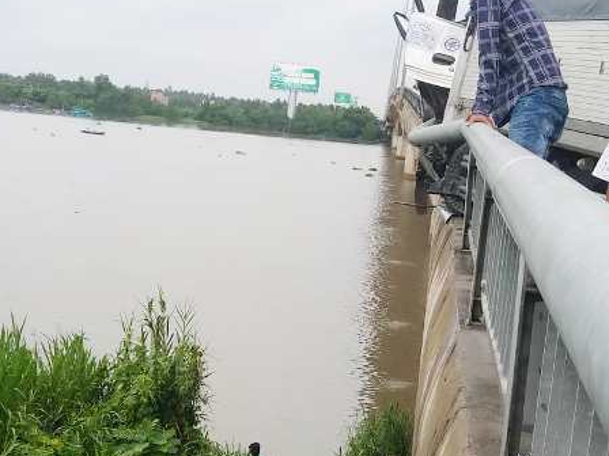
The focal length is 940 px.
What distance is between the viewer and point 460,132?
3.84 m

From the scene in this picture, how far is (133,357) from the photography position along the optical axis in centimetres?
725

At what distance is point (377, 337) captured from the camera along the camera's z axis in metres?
13.4

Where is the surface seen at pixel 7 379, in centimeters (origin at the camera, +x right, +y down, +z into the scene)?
(-207, 106, 652)

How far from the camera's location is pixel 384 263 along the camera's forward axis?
19.2 metres

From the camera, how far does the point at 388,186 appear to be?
116 ft

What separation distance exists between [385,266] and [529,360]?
16.9m

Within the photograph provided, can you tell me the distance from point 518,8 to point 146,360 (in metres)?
3.72

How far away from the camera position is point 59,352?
7.27m

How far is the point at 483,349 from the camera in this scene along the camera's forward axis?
3.45 meters

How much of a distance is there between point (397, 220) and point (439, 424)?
21971mm

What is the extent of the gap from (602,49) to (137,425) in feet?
15.9

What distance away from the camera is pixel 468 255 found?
499 centimetres

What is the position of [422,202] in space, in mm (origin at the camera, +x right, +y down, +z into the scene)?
(2542, -540, 20386)

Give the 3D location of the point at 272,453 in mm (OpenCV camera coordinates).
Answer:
(-306, 2159, 8936)

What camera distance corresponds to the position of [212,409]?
33.7 ft

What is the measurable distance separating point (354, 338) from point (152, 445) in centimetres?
765

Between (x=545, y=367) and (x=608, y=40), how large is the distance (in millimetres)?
6534
